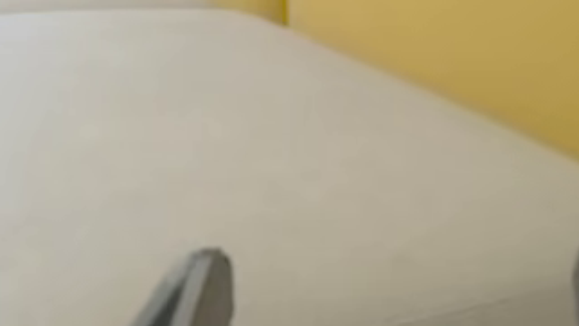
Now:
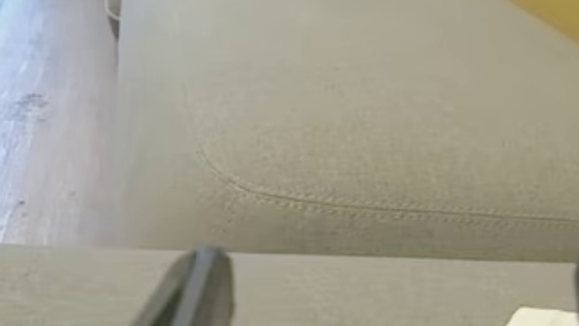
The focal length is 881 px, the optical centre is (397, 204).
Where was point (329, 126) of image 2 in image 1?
[144, 283]
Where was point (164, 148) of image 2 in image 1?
out of view
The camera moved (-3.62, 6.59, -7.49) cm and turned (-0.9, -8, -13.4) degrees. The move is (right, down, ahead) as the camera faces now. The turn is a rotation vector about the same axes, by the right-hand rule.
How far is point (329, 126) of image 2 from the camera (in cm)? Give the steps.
In image 1: (144, 283)
Lens distortion: small
Without the rotation = (144, 283) rotated by (0.9, 8, 13.4) degrees = (263, 222)
Disparity in y = 222 - 126 = 96 px
Pixels from centre = 222 - 204 = 18 px
Depth = (focal length × move down - pixels from centre × move ahead) / disparity = (881 × 6.59 - 18 × (-7.49)) / 96 = (5805.79 - (-134.82)) / 96 = 5940.61 / 96 = 61.9 cm
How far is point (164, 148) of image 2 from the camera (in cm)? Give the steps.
In image 1: out of view, so can't triangulate
Estimated depth ≈ 64.2 cm
